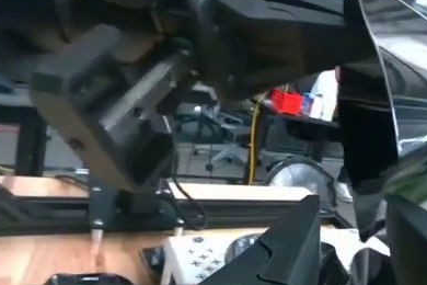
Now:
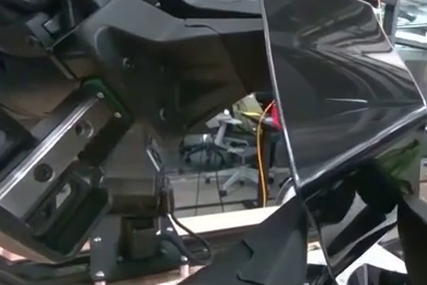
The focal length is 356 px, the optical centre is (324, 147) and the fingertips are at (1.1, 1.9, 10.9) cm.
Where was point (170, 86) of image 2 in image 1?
[239, 55]
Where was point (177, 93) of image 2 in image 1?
[244, 63]
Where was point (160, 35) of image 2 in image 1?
[249, 12]
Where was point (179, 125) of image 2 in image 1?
[239, 91]
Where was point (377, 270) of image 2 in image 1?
[378, 254]
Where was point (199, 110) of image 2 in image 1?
[257, 81]
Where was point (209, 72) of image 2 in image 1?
[277, 50]
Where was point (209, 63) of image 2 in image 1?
[280, 42]
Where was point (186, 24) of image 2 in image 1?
[269, 6]
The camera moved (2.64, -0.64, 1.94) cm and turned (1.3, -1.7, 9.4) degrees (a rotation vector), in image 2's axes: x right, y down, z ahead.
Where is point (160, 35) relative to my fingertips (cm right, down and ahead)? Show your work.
Same point in image 1: (249, 12)
Lens distortion: small
Corrected for the turn = (249, 12) rotated by (-1.3, 1.7, -9.4) degrees = (240, 35)
Shift in x = 240 − 160 = 80 px
Pixels from centre = 240 − 324 = -84 px
Depth = (focal length × move right − pixels from centre × move ahead) / shift = (356 × 2.64 − (-84) × 1.94) / 80 = (939.84 − (-162.96)) / 80 = 1102.8 / 80 = 13.8 cm
Right of the camera = (x − centre x) × depth / focal length = (160 − 324) × 13.8 / 356 = -6.4 cm
Down from the camera = (y − centre y) × depth / focal length = (35 − 147) × 13.8 / 356 = -4.3 cm
From the fingertips = (right, down, depth) − fingertips = (-6.4, -4.3, 13.8) − (1.1, 1.9, 10.9) = (-7.5, -6.2, 2.9) cm
Between the fingers? no
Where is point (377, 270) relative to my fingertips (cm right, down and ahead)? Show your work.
Same point in image 1: (378, 254)
Lens distortion: small
Corrected for the turn = (378, 254) rotated by (-1.3, 1.7, -9.4) degrees = (407, 252)
Shift in x = 407 − 377 = 30 px
Pixels from centre = 407 − 324 = 83 px
Depth = (focal length × move right − pixels from centre × move ahead) / shift = (356 × 2.64 − 83 × 1.94) / 30 = (939.84 − 161.02) / 30 = 778.82 / 30 = 26.0 cm
Right of the camera = (x − centre x) × depth / focal length = (377 − 324) × 26.0 / 356 = 3.9 cm
Down from the camera = (y − centre y) × depth / focal length = (270 − 147) × 26.0 / 356 = 9.0 cm
From the fingertips = (right, down, depth) − fingertips = (3.9, 9.0, 26.0) − (1.1, 1.9, 10.9) = (2.8, 7.1, 15.1) cm
Between the fingers? no
